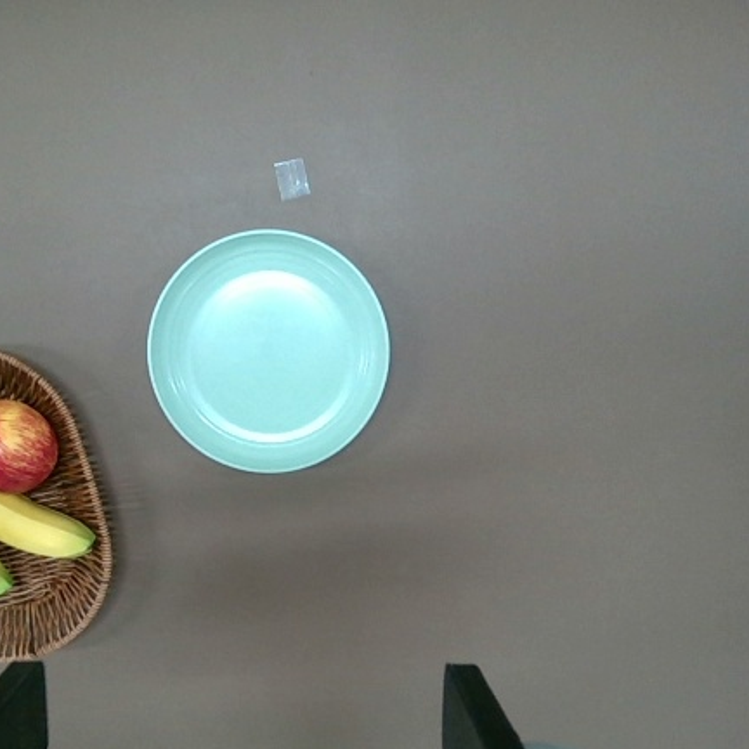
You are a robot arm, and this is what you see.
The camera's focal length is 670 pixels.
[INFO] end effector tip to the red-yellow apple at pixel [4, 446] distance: 41.5 cm
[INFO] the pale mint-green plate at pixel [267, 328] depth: 56.5 cm
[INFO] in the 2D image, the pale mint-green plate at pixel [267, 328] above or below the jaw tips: above
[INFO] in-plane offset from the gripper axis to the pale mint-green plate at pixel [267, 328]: 0.9 cm to the left, 10.6 cm up
